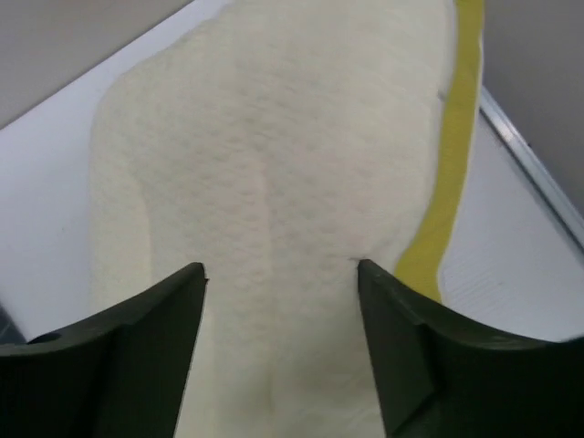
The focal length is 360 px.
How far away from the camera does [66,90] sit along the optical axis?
430 mm

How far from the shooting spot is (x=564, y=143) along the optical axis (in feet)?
1.031

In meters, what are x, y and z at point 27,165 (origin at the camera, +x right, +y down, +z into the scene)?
(-0.317, -0.067, 0.425)

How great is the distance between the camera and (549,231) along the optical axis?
31.4 cm

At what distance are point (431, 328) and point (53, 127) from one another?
491 mm

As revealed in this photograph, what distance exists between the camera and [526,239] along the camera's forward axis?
31.7 centimetres

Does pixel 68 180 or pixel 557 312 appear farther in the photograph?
pixel 68 180

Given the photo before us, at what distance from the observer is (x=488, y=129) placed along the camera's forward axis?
33.6cm

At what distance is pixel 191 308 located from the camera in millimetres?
126

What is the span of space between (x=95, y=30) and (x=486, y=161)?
0.429 metres

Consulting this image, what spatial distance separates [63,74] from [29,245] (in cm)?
20.4

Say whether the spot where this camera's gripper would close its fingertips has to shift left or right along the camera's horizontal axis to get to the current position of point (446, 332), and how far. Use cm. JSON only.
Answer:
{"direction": "right", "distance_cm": 3.6}

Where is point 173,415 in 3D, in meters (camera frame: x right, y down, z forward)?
(-0.036, 0.059, 0.108)

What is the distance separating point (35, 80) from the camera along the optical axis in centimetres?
40.9

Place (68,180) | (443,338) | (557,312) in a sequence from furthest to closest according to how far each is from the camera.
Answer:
(68,180), (557,312), (443,338)

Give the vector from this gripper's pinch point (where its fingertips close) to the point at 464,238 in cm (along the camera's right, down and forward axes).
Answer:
(16.0, -0.4, 17.7)

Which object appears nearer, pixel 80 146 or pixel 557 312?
pixel 557 312

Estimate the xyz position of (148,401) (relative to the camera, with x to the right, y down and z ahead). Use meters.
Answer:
(-0.037, 0.045, 0.090)

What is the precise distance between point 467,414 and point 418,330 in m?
0.020

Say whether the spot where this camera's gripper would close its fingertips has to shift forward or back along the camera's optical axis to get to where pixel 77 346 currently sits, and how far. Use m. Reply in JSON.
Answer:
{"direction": "back", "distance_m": 0.084}

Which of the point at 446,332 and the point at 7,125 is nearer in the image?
the point at 446,332

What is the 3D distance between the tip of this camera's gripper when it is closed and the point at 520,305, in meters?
0.264

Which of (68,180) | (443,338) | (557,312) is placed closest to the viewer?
(443,338)

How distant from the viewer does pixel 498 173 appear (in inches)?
12.94

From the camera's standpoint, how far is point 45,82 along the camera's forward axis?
16.40 inches

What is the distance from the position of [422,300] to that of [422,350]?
2.6cm
